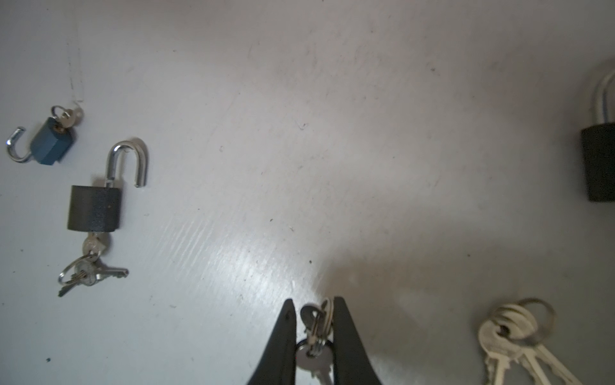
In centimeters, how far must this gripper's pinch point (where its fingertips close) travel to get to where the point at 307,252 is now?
2.8

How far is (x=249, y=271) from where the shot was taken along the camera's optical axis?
4.86 inches

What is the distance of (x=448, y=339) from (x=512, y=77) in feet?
0.38

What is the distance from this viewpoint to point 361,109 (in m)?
0.12

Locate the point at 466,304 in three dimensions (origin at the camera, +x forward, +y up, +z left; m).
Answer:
(0.098, -0.050, -0.069)

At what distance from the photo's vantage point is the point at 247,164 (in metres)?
0.13

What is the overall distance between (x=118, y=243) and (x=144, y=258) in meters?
0.03

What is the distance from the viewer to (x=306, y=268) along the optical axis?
0.381 feet

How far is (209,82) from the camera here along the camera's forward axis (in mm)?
138

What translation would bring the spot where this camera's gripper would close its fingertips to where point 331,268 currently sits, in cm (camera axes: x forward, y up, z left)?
(1.9, 1.1, -1.0)

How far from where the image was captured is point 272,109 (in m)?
0.13

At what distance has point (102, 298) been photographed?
0.487 feet

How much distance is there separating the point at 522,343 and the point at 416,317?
0.04 m

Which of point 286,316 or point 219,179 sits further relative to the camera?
point 219,179

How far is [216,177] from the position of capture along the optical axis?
13.2 cm

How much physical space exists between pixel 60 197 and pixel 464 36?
28.6cm

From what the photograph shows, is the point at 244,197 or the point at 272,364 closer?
the point at 272,364

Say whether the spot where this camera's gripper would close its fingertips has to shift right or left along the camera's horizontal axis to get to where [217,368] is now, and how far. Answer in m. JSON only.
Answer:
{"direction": "left", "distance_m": 0.056}

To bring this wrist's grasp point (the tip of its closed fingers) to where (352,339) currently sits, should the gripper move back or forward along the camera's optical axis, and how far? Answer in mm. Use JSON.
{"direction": "back", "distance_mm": 27}

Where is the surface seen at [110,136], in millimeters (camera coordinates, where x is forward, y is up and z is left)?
(157, 34, 149)

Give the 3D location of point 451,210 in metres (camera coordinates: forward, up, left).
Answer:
(0.102, -0.010, -0.064)

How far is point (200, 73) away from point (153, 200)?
0.08 m

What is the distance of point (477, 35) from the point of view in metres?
0.10

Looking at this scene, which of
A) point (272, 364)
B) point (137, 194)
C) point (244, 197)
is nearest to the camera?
point (272, 364)

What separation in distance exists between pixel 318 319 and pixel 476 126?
0.11m

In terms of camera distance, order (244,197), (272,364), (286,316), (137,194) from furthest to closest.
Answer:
(137,194)
(244,197)
(286,316)
(272,364)
